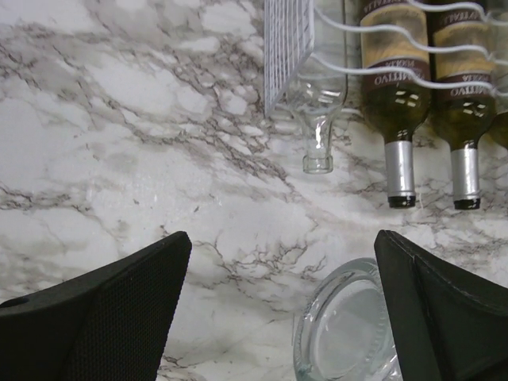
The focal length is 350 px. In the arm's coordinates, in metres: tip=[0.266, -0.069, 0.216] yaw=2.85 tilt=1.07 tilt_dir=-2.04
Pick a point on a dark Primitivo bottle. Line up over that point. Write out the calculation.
Dark Primitivo bottle: at (502, 132)
Where the gripper would land: (226, 247)
Error right in the picture: about 0.328 m
Error up in the picture: about 0.138 m
Picture right, in the arm's axes = (cos(yaw), sin(yaw)) = (cos(2.85), sin(2.85)) = (-0.958, 0.287)
Picture up, in the arm's axes = (-sin(yaw), cos(yaw)) = (-0.287, -0.958)
Move = error right * picture right + error up * picture up = 0.328 * (-0.958, 0.287) + 0.138 * (-0.287, -0.958) = (-0.354, -0.038) m
Target = tip + move = (0.266, -0.069) + (-0.354, -0.038) = (-0.088, -0.107) m
Length of the move = sqrt((-0.354)^2 + (-0.038)^2) = 0.356 m
Lined up to begin with (within 0.02 m)? 0.356 >= 0.02, so no
